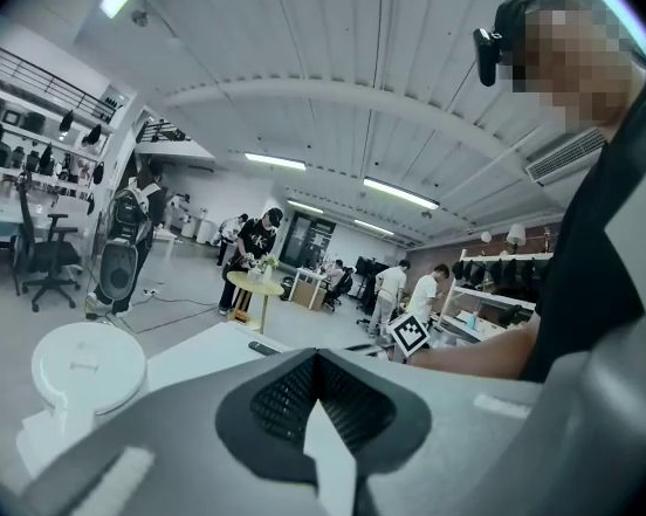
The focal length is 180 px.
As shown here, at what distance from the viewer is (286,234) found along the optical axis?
477.0 centimetres

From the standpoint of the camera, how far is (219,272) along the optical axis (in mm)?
3464

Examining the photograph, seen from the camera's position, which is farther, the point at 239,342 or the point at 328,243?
the point at 328,243

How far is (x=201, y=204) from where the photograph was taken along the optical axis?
14.009 ft

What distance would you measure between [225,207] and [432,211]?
5005mm

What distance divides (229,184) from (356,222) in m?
3.618

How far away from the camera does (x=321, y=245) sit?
15.529 feet

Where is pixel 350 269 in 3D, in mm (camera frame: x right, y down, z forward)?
(679, 289, 4328)

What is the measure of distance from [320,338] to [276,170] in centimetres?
381.4

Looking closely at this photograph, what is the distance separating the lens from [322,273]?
14.382 feet

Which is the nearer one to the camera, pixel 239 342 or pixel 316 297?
pixel 239 342

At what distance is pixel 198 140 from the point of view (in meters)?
2.894

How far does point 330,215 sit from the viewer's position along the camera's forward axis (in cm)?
474.9

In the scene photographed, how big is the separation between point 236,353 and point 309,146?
3173 mm

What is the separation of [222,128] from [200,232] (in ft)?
9.463

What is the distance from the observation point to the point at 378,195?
11.903ft

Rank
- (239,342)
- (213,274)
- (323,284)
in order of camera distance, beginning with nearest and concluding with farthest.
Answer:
(239,342) → (213,274) → (323,284)

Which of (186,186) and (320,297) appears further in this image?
(186,186)

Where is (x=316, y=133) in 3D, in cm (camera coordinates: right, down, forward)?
(-7.9, -185.1, 233.1)

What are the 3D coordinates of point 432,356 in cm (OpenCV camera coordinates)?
(21.9, 19.4, 29.5)

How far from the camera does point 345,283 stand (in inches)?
166.67

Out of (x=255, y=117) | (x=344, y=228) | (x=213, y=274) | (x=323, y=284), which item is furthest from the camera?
(x=344, y=228)

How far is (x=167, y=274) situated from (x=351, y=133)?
3.539 metres
